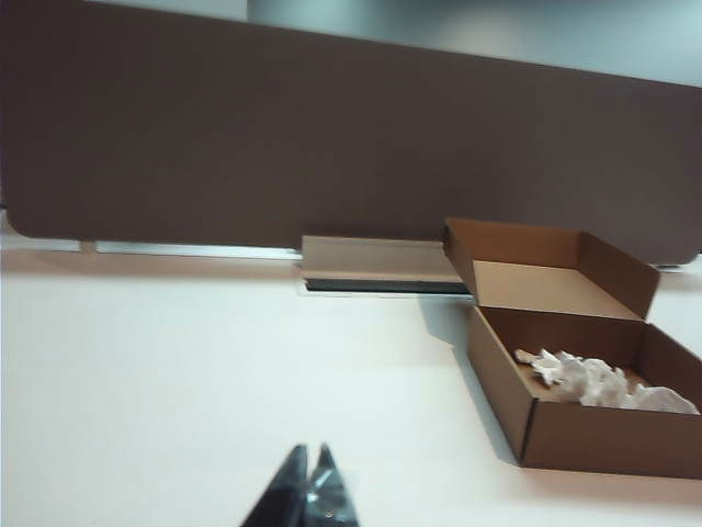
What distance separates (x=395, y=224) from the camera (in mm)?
823

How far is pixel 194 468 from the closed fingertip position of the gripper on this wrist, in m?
0.311

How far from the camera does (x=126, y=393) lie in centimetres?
43.9

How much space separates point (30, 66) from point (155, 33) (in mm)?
167

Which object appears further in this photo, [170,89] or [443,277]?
[443,277]

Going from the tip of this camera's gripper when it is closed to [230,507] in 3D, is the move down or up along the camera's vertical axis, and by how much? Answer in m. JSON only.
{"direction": "down", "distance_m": 0.124}

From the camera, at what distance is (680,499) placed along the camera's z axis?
38.3cm

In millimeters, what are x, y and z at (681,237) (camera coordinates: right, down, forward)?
(607, -51, 945)

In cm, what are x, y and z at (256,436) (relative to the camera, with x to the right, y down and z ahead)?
(-8.4, 13.8, 40.2)

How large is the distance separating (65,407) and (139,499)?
0.130 meters

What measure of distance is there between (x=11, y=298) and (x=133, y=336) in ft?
0.597

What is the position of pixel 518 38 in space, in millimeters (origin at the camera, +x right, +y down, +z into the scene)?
(483, -690, 1529)

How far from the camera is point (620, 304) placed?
611mm

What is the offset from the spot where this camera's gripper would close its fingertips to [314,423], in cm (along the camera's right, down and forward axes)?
(-3.0, 9.7, 33.0)

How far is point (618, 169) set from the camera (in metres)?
0.860

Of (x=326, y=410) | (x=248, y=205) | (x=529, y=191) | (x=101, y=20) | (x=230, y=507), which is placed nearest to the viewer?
(x=230, y=507)

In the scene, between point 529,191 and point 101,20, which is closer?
point 101,20

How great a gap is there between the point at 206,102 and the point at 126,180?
6.43 inches

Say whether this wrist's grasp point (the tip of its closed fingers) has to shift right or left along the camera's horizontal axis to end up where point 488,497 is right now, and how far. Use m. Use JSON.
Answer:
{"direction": "right", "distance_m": 0.103}

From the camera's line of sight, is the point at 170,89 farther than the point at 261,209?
No

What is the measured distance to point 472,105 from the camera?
2.528 ft

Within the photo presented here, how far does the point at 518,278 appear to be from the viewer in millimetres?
666

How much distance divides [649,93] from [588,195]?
0.606 feet

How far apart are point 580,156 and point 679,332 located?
317mm

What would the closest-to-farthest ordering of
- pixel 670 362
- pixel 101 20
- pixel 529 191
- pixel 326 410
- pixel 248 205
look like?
pixel 326 410 < pixel 670 362 < pixel 101 20 < pixel 248 205 < pixel 529 191

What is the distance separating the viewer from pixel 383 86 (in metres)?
0.736

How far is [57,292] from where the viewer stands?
615 mm
